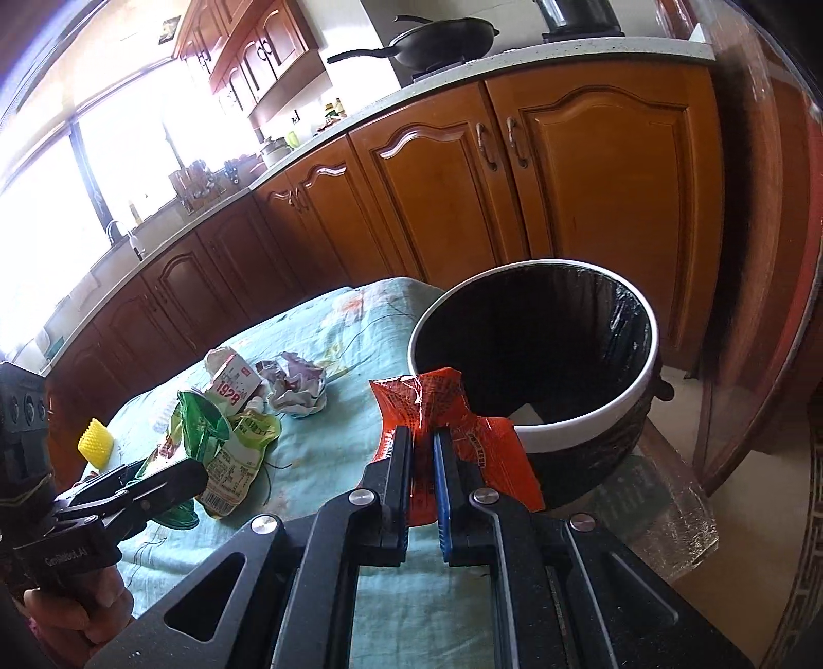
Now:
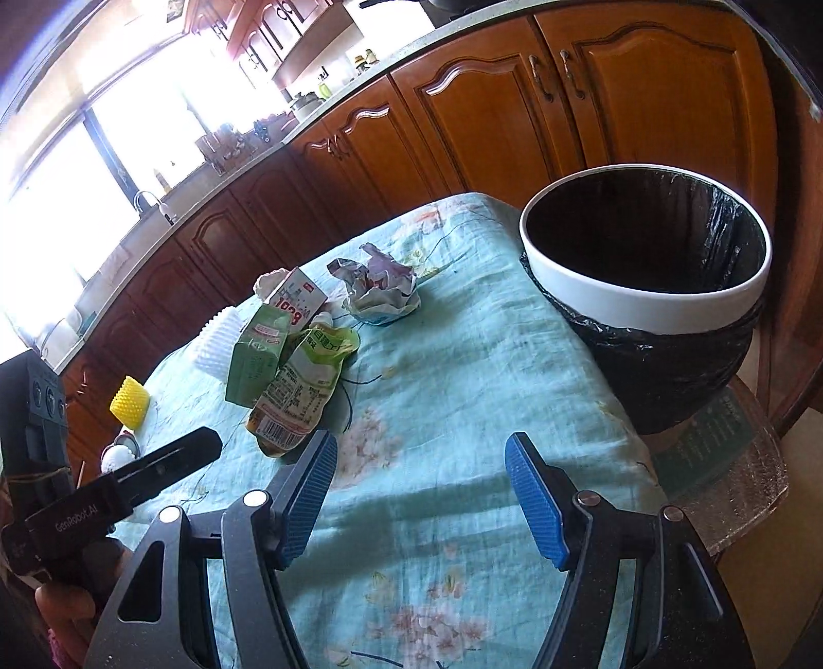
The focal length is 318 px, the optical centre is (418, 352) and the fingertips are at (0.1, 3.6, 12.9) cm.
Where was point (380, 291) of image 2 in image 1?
[294, 393]
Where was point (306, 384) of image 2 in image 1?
[238, 463]
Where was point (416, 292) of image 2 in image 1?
[324, 392]
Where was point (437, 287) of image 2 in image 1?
[342, 388]
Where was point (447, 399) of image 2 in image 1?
[335, 489]
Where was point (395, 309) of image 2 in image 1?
[305, 408]
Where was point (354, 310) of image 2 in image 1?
[273, 408]
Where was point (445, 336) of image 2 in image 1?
[339, 437]
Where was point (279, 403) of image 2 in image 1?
[216, 479]
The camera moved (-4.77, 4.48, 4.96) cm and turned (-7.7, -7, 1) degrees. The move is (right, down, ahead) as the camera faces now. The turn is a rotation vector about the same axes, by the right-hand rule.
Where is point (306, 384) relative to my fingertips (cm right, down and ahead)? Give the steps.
Match in image 1: (238, 463)
Lens distortion: too large to triangulate
Depth by eye ≈ 21.5 cm
Right of the camera ≈ -7.9 cm
Down from the camera ≈ 2.2 cm
From the fingertips = (right, down, depth) - fingertips = (-7.9, 2.2, 21.5) - (0.1, 3.6, 12.9) = (-8.0, -1.4, 8.6) cm
If I closed now, would that point be between the fingertips? no
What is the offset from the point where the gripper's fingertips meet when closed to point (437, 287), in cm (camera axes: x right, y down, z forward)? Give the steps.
Match in image 1: (342, 388)
Lens distortion: small
Corrected for the turn = (342, 388) rotated by (7.7, 7, -1) degrees = (383, 346)
Shift in y = 346 - 287 = 59 px
Pixels from centre = 346 - 352 = -6 px
Depth = (focal length * move down - pixels from centre * move ahead) / shift = (318 * 4.48 - (-6) * 4.96) / 59 = (1424.64 - (-29.76)) / 59 = 1454.4 / 59 = 24.7 cm
Right of the camera = (x - centre x) * depth / focal length = (437 - 418) * 24.7 / 318 = 1.5 cm
Down from the camera = (y - centre y) * depth / focal length = (287 - 352) * 24.7 / 318 = -5.0 cm
From the fingertips = (right, down, depth) - fingertips = (1.5, -5.0, 24.7) - (0.1, 3.6, 12.9) = (1.4, -8.6, 11.8) cm
If I closed now, would that point be between the fingertips? no
